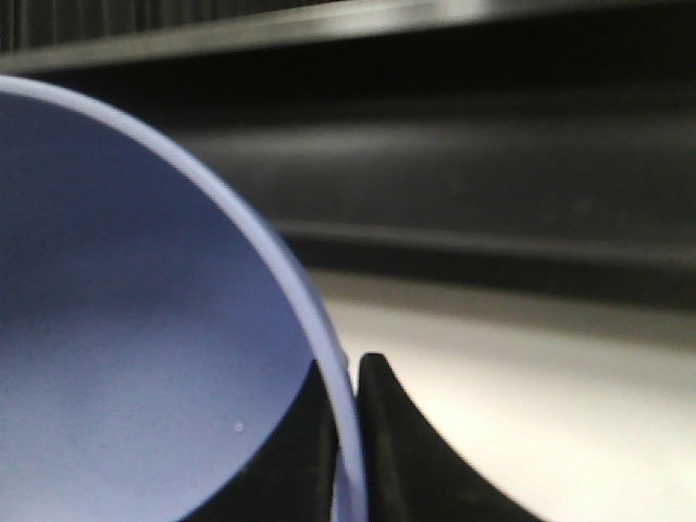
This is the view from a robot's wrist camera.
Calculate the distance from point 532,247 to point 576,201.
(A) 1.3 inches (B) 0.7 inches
A
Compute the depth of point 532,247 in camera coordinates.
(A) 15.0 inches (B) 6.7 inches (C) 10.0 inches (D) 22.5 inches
C
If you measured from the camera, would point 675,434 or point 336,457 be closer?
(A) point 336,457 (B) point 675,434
A
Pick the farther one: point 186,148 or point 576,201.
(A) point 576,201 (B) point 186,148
B
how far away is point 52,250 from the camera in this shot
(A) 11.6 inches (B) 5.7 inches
B
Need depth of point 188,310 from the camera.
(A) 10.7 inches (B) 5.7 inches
B
